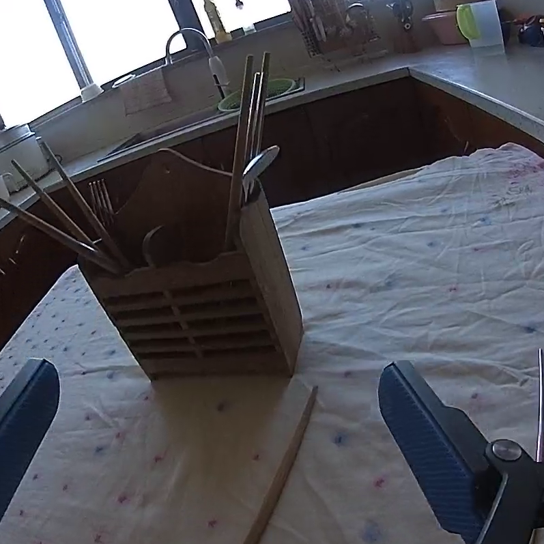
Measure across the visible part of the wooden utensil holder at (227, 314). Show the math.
Physical span ≈ 15.6 cm
Opposite edges: (125, 342), (291, 277)
Span in pixels = √((291 − 125)² + (342 − 277)²) = 178 px
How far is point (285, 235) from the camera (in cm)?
53.4
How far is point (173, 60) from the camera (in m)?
1.819
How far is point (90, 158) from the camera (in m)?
1.788
